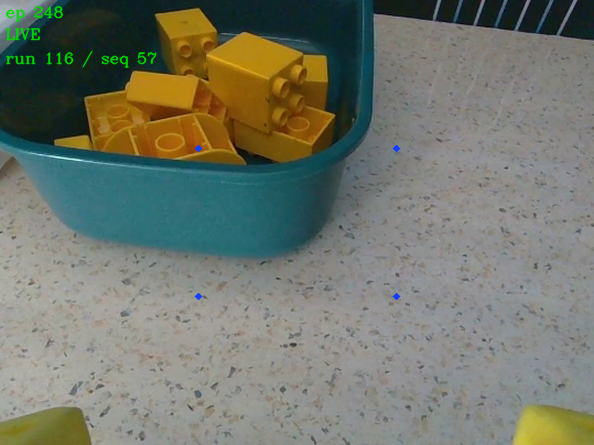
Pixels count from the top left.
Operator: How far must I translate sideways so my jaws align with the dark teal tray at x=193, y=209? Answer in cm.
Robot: 4.1 centimeters to the left
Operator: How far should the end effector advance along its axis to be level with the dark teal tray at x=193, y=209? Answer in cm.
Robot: 9.3 centimeters
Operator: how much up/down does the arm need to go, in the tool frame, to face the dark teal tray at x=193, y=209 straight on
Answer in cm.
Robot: 1.8 centimeters up
